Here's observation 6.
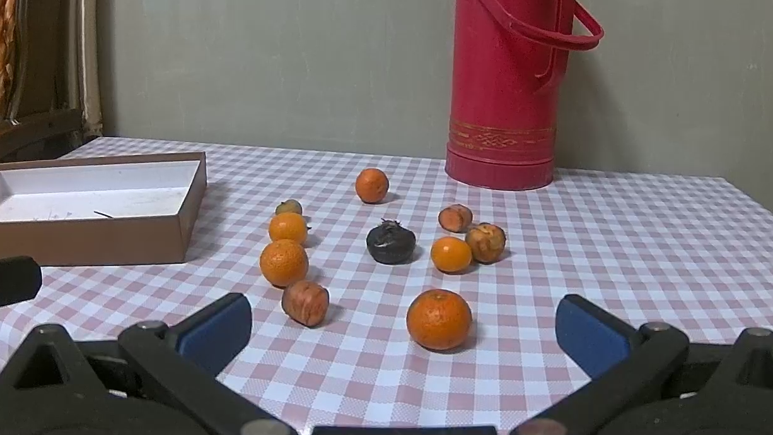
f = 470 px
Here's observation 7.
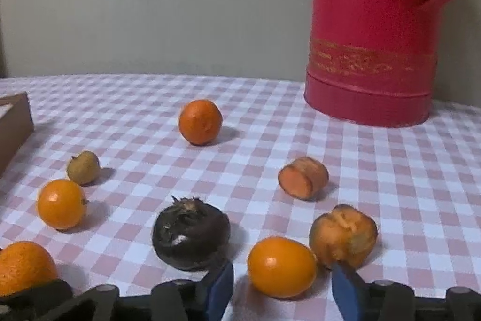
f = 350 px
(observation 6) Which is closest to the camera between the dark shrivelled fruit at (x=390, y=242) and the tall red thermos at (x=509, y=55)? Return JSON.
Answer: {"result": "dark shrivelled fruit"}
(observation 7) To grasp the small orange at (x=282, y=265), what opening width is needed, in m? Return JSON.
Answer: {"result_m": 0.03}
